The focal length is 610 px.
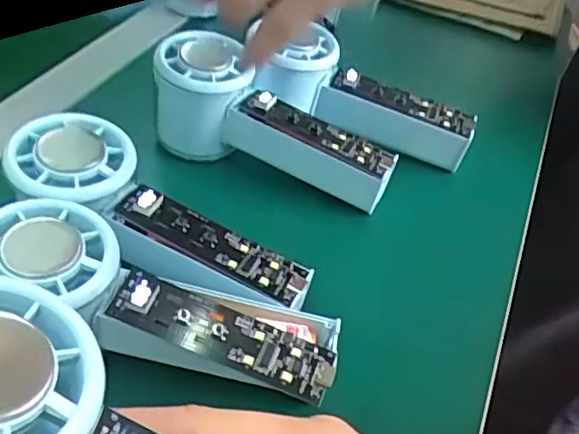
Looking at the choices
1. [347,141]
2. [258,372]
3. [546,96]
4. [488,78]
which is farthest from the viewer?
[546,96]

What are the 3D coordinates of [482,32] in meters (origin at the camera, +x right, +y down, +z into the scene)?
(0.170, -0.162, 0.539)

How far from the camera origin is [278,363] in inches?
9.55

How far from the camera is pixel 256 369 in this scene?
240 mm

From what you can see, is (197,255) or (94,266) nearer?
(94,266)

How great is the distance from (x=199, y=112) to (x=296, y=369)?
0.17 m

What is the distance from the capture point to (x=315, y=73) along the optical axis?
37.0cm

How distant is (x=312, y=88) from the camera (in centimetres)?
37.7

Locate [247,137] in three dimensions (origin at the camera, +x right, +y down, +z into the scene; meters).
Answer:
(-0.025, -0.047, 0.361)

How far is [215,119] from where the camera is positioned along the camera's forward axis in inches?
14.10

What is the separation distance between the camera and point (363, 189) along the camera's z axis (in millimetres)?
345

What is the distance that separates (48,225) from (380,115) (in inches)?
8.37

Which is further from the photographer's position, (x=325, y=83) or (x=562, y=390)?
(x=562, y=390)

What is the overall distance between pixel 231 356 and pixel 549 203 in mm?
406

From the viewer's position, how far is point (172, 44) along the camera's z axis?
0.36m

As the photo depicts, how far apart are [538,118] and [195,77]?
475 millimetres

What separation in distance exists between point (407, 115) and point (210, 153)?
123 millimetres

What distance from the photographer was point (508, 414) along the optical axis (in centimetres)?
66.8

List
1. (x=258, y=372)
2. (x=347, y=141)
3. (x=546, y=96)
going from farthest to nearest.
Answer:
(x=546, y=96) > (x=347, y=141) > (x=258, y=372)

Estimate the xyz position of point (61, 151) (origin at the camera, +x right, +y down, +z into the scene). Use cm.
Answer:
(-10.5, -3.0, 28.3)

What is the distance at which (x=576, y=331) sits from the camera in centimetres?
54.6

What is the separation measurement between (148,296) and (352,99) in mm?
195

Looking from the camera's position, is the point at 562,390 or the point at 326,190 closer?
the point at 326,190
